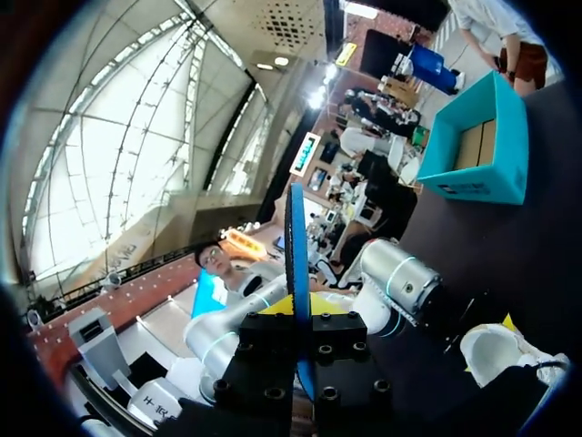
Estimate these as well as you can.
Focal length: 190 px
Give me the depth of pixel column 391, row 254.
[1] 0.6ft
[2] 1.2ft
2
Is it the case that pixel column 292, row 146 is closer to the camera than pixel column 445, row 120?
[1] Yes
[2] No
2
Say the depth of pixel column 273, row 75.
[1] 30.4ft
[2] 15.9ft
2
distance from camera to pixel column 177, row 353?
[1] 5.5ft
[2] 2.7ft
1
